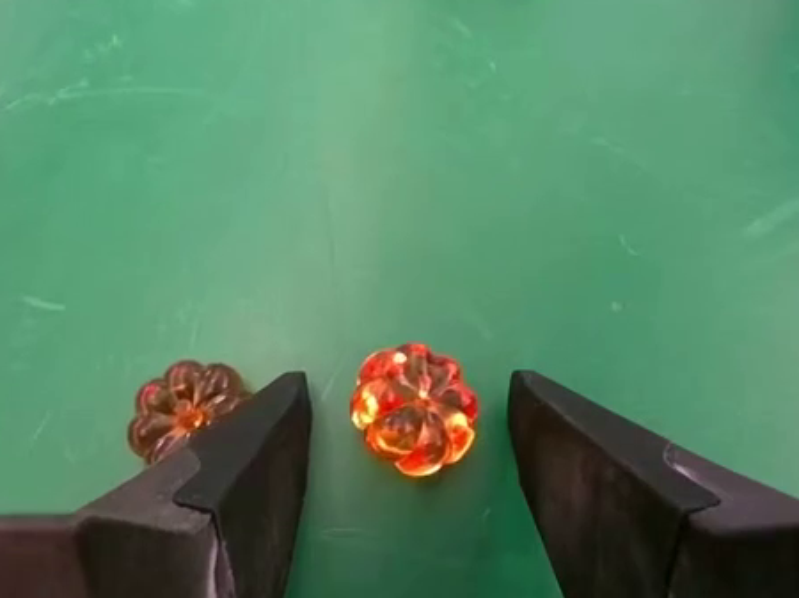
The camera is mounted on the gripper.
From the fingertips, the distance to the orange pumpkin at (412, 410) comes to 1.0 cm.
